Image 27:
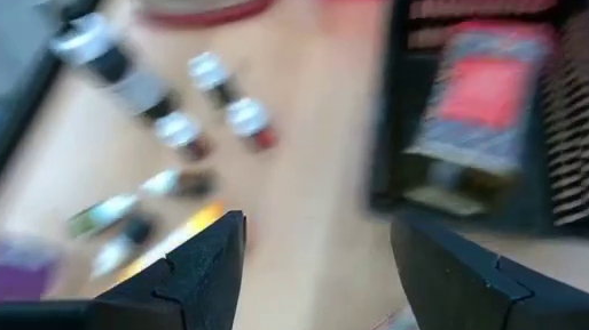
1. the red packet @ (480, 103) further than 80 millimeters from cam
Yes.
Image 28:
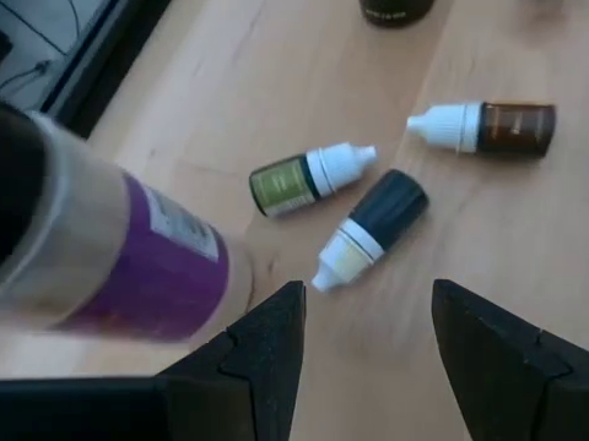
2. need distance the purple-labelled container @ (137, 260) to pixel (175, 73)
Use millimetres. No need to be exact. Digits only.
144
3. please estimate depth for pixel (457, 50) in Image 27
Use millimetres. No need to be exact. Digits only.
185
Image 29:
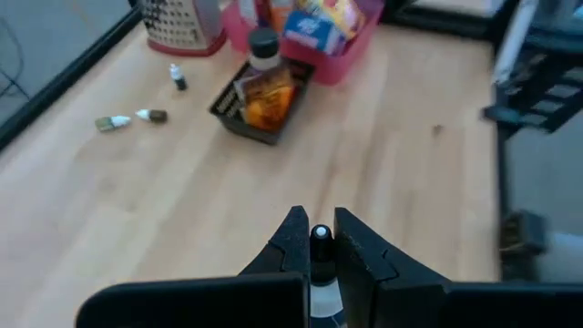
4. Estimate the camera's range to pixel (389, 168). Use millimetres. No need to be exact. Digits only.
432
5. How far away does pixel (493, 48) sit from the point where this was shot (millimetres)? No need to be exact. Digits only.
578
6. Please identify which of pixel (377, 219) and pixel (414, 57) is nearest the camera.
pixel (377, 219)
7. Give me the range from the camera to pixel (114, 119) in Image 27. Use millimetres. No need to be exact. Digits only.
318
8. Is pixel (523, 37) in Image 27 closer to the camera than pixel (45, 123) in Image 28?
No.
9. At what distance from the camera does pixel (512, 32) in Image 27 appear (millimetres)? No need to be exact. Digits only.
184
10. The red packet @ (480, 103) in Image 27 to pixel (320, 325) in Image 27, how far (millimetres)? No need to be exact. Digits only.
144
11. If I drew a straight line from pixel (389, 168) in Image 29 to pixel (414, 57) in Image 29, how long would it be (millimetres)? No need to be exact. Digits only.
267
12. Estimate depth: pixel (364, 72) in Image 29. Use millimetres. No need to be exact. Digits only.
544
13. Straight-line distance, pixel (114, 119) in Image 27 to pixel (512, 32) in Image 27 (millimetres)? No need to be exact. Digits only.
298
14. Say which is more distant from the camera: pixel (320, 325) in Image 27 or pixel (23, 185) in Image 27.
pixel (23, 185) in Image 27
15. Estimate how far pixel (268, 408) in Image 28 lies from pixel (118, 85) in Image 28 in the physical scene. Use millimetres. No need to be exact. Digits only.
205
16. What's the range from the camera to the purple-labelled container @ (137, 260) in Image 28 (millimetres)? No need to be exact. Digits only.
97
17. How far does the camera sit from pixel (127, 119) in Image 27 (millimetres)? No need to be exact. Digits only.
314
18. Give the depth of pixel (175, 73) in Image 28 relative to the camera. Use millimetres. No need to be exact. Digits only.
210
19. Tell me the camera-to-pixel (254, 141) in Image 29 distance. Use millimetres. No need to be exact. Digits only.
458
